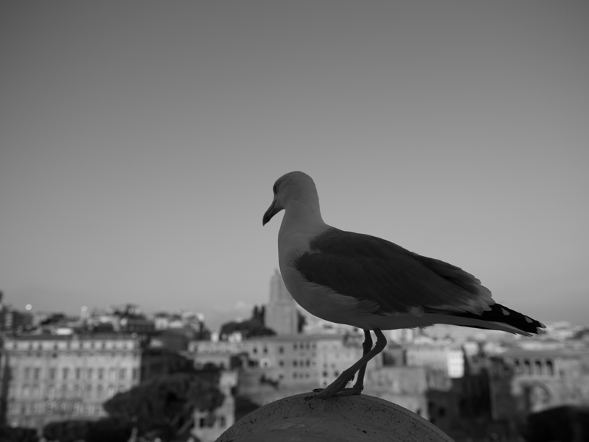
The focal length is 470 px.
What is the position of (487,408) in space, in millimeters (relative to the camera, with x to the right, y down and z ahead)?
(29488, 28610, 70032)

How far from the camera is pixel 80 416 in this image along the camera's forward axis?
53.5 meters

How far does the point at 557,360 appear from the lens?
6181cm

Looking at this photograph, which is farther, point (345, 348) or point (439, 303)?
point (345, 348)

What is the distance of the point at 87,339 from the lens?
59775 millimetres

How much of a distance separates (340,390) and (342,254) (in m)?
1.25

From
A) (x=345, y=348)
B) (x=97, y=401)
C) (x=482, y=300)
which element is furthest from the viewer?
(x=345, y=348)

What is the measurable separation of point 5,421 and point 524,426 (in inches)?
2269

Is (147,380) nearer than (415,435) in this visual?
No

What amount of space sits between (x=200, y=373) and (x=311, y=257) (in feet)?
213

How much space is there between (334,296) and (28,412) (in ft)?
209

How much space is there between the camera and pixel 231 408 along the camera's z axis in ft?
174

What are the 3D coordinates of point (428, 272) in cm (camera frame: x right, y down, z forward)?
(118, 46, 407)

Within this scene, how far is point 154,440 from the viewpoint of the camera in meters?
46.8

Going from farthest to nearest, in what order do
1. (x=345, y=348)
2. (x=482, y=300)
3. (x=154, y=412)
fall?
(x=345, y=348), (x=154, y=412), (x=482, y=300)

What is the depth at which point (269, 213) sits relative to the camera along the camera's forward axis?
510 centimetres

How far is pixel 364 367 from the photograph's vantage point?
4.31 meters

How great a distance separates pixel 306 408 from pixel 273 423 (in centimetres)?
36

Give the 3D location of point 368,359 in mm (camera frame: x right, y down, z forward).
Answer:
(645, 1211, 4051)

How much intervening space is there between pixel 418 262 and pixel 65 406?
6174cm

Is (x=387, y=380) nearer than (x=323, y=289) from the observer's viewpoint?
No

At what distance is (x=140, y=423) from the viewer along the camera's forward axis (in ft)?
148

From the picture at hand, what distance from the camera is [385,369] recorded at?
214ft
